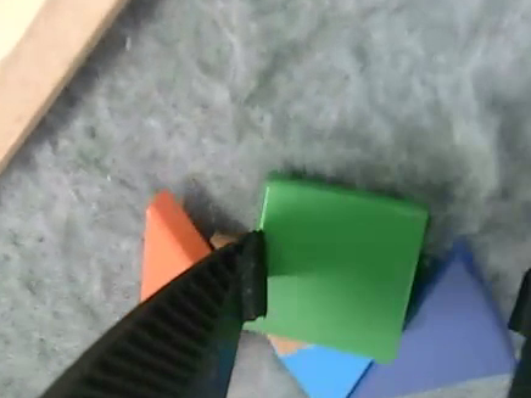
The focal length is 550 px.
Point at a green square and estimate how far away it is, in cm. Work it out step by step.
Location: (341, 268)
Opposite edges: (267, 255), (412, 285)
Span in the image = sqrt((412 - 267)^2 + (285 - 255)^2) = 148 px
Real span ≈ 3.3 cm
Distance from the camera = focal length * real span / span in the image = 550 * 3.3 / 148 = 12.3 cm
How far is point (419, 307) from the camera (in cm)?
13.0
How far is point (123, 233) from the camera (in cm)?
13.8
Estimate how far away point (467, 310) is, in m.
0.127
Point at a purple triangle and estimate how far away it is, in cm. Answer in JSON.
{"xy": [450, 342], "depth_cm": 13.3}
